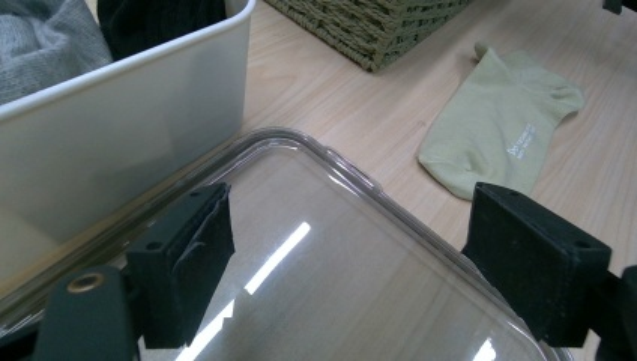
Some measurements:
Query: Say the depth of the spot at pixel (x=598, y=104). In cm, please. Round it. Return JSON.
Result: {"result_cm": 28}
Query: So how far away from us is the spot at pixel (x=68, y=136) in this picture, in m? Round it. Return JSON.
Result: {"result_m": 0.10}
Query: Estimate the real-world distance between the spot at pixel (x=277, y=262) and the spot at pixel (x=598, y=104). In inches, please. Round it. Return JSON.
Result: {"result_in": 12}
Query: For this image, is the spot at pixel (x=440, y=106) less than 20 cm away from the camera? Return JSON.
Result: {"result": false}
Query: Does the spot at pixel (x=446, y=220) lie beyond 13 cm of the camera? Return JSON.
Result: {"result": true}
